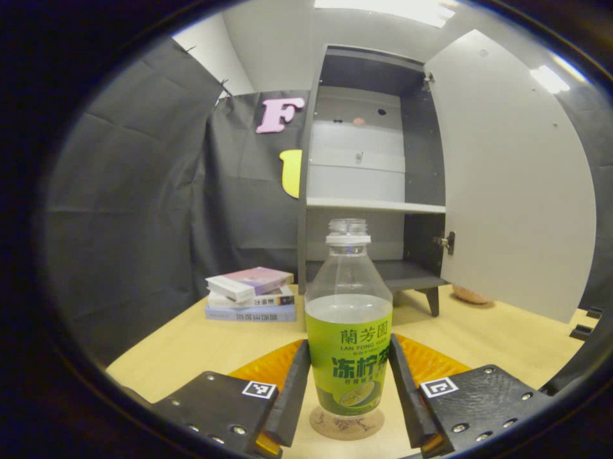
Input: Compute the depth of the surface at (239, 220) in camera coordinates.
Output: about 39.0 inches
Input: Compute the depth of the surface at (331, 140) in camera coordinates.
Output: about 27.5 inches
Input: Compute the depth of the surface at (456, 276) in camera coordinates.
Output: about 15.0 inches
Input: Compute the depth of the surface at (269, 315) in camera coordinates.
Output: about 20.4 inches
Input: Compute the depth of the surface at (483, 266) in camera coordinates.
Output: about 11.6 inches
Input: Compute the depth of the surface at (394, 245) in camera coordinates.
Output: about 27.2 inches
